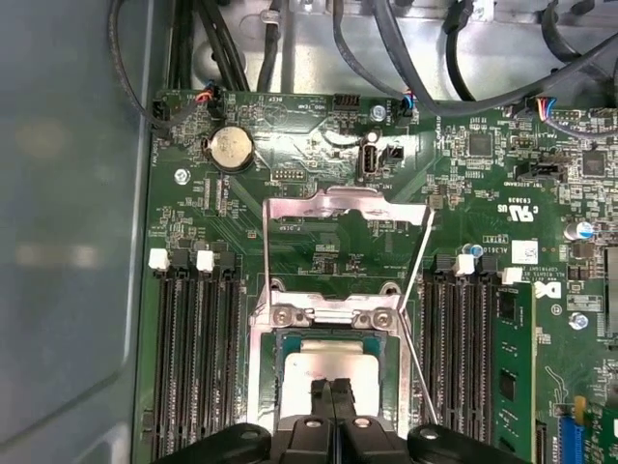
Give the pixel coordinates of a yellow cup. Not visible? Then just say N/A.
N/A

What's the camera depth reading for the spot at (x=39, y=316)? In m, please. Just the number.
0.114

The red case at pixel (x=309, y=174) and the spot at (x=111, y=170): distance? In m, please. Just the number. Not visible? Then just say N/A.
N/A

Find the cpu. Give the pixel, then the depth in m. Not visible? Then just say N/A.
(x=300, y=382), 0.167 m

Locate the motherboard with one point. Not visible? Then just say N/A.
(x=483, y=164)

